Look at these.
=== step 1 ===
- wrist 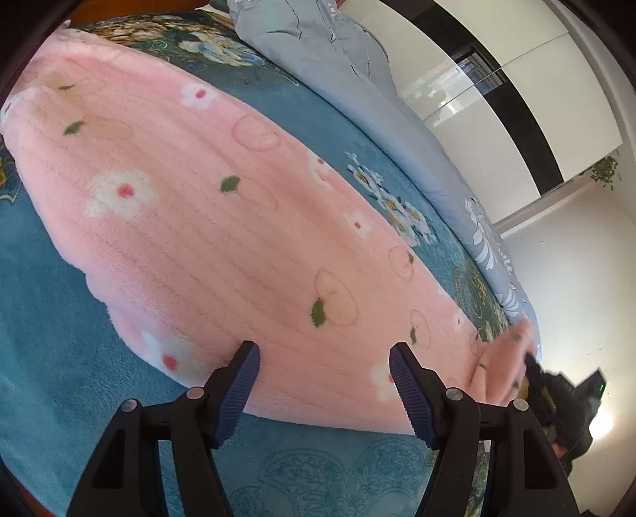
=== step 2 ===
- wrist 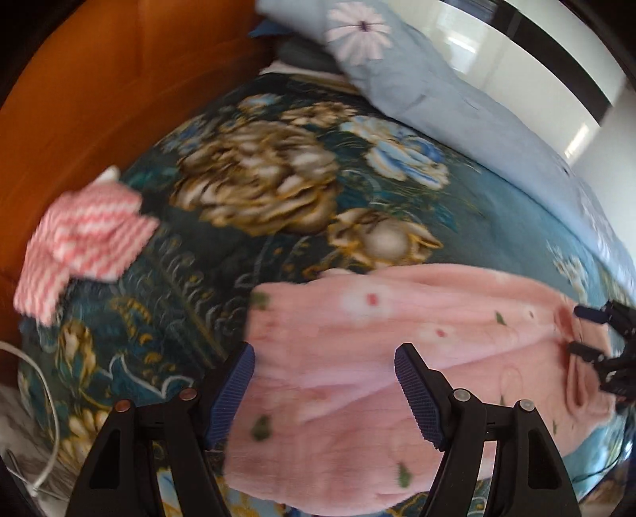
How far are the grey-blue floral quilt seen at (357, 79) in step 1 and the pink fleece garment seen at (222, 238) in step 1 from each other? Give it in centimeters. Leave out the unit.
68.5

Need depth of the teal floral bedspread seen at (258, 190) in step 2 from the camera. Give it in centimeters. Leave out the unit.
24.2

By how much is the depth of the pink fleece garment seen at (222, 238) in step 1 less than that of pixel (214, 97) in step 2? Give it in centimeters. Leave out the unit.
21.0

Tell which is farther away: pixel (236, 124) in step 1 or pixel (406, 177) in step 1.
pixel (406, 177) in step 1

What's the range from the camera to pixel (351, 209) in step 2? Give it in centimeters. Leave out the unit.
25.8

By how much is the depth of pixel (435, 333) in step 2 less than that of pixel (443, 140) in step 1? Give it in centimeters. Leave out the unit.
124.0

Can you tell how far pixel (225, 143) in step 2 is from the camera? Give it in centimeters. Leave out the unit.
27.5

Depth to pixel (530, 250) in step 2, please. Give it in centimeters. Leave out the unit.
30.4

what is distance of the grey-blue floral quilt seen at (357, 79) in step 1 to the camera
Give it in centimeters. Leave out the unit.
51.6

